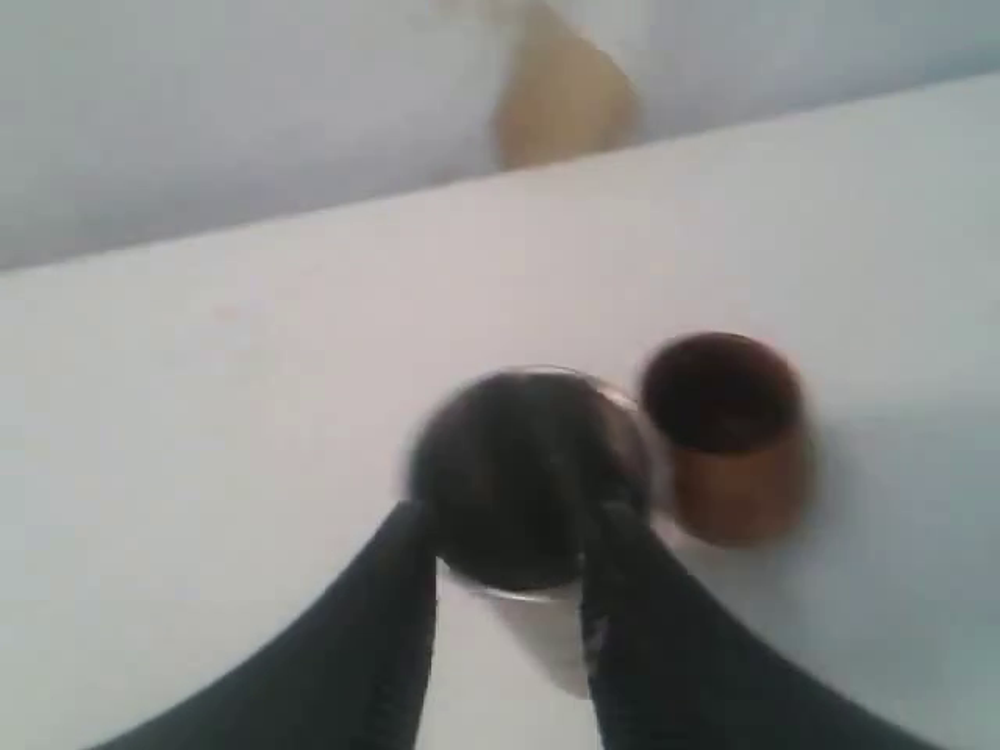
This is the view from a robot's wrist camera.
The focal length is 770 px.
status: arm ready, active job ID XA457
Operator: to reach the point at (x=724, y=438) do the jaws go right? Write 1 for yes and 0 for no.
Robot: 1
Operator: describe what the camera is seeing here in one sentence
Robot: A blurry wrist-camera view of dark gripper fingers at a silver-rimmed metallic-looking cup, with a smaller reddish-brown cup beside it on a white surface and a tan shape in the background.
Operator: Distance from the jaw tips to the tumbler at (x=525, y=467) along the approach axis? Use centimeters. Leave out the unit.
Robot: 17.1
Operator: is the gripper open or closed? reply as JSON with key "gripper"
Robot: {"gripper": "open"}
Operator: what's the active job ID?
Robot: The active job ID is XA457.
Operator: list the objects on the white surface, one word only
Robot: Cups
